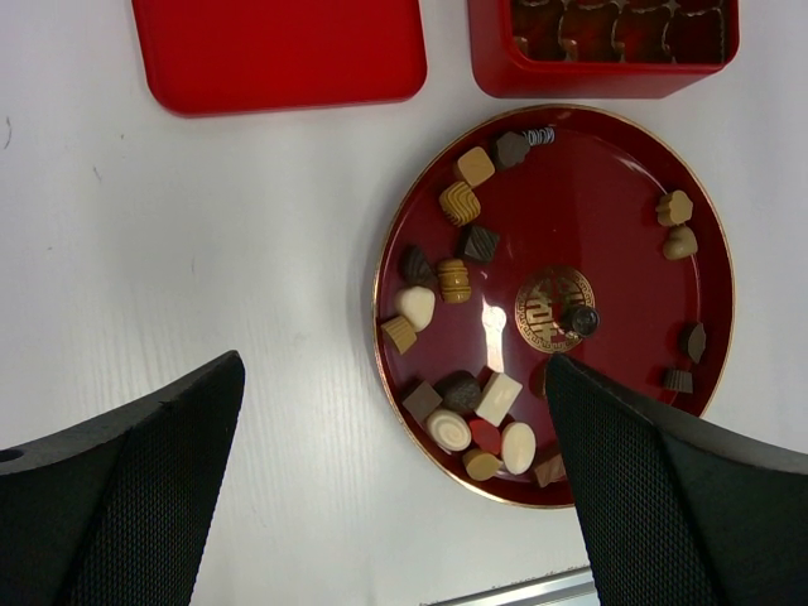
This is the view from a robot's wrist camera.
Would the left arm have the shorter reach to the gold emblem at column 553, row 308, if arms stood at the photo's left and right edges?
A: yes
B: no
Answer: B
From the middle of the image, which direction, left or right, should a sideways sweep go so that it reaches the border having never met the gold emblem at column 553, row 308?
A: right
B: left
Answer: B
